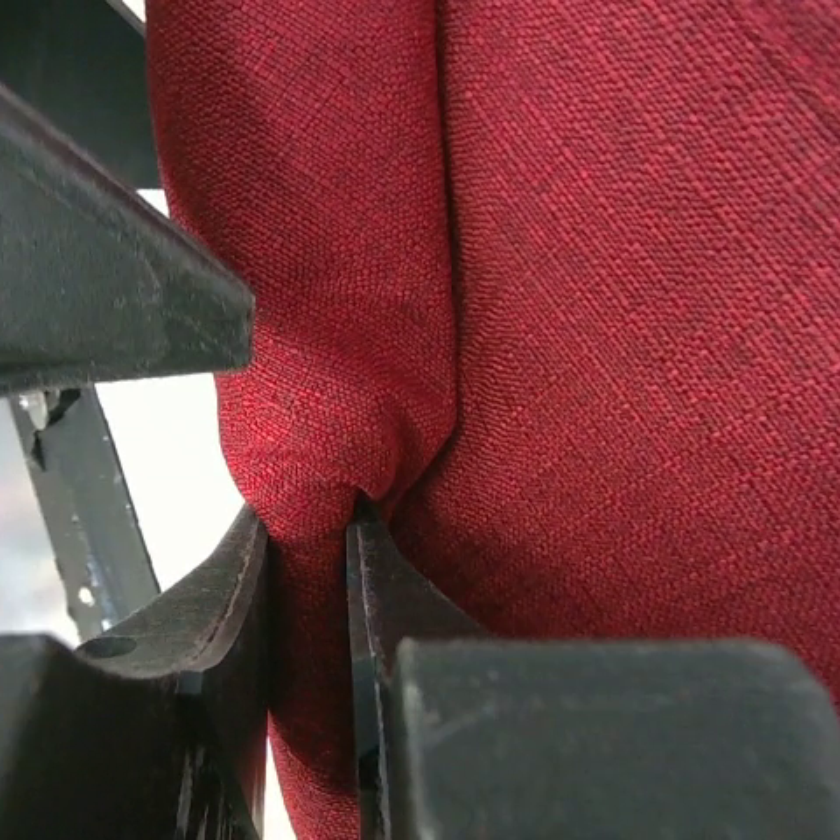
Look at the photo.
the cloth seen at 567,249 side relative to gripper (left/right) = right
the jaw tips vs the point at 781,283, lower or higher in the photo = lower
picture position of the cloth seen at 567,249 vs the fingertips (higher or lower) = higher
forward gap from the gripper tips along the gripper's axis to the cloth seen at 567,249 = 0.5 centimeters
